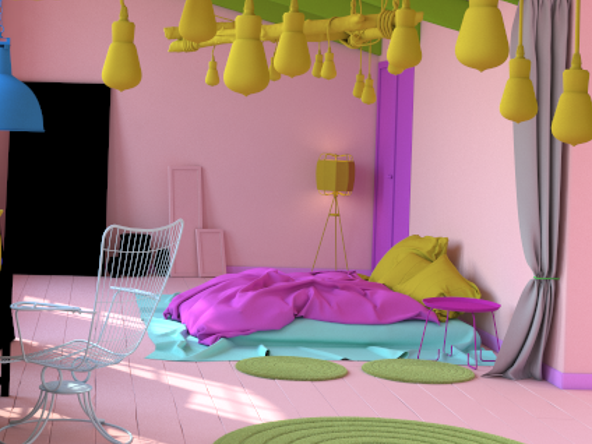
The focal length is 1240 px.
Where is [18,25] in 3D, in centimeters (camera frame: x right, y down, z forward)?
(-321, -227, 1404)

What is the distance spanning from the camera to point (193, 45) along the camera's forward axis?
28.4 feet

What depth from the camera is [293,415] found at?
774 centimetres

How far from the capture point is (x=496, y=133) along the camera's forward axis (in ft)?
34.3

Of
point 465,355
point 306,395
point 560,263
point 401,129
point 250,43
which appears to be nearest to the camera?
point 250,43

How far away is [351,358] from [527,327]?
1400 millimetres

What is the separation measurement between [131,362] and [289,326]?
155cm

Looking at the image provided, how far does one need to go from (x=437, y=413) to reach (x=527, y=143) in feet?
6.95

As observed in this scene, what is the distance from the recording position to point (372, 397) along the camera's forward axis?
840 centimetres

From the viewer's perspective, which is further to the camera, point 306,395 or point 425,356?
point 425,356

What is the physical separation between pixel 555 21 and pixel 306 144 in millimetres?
6077

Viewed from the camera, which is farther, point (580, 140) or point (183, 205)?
point (183, 205)

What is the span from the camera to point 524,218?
355 inches

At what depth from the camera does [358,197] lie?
584 inches

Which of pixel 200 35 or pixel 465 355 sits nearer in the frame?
pixel 200 35

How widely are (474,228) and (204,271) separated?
4.24 m

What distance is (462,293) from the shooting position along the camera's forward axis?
1050 centimetres

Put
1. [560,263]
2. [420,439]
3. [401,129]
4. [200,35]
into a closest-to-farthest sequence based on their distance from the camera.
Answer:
1. [200,35]
2. [420,439]
3. [560,263]
4. [401,129]

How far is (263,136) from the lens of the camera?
1460 cm

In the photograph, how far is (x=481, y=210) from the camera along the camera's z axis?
427 inches

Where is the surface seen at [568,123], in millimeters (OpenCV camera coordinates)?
(618, -227, 2885)

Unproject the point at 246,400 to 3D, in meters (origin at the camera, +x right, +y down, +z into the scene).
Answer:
(-0.33, 1.14, 8.10)

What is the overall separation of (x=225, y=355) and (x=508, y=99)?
6.41 m
